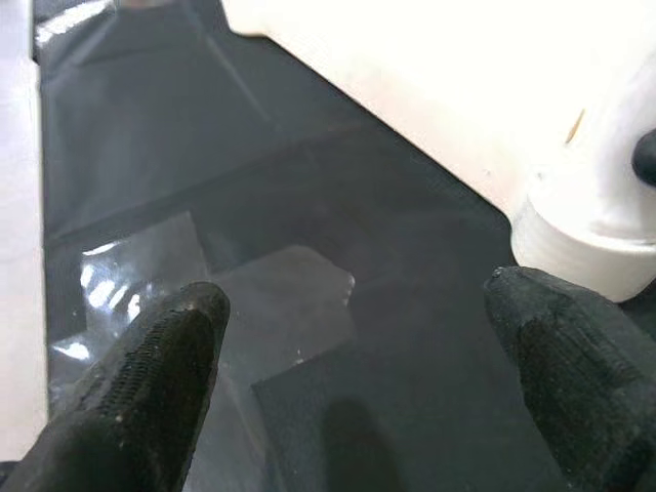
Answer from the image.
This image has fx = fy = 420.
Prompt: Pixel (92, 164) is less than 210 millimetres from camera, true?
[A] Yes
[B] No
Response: [B]

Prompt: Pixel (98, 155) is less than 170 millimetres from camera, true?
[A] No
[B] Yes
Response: [A]

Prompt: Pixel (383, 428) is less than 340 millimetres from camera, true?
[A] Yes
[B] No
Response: [A]

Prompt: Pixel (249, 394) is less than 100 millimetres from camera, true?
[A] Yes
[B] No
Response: [B]

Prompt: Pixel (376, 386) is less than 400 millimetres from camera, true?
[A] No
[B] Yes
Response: [B]

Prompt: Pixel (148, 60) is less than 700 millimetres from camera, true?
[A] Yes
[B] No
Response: [A]

